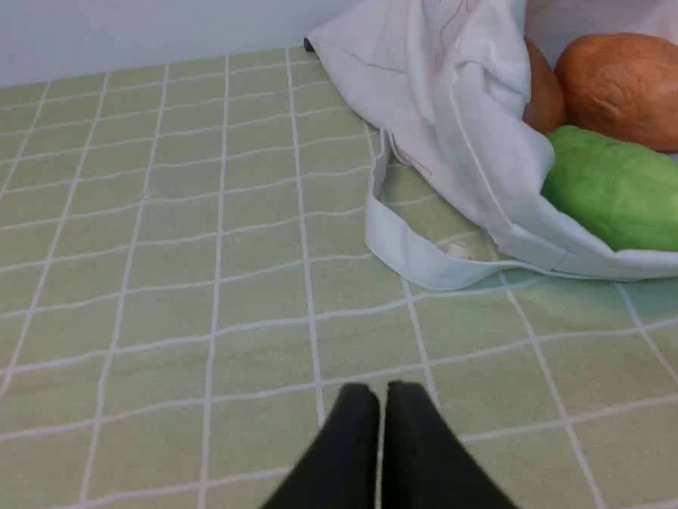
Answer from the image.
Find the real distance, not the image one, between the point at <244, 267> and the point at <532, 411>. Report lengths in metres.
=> 0.161 metres
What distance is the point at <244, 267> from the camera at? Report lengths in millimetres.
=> 352 millimetres
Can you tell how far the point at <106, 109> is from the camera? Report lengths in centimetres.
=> 50.1 centimetres
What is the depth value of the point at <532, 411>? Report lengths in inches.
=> 10.4 inches
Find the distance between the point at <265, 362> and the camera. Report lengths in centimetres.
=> 30.2 centimetres
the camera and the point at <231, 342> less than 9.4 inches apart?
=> no
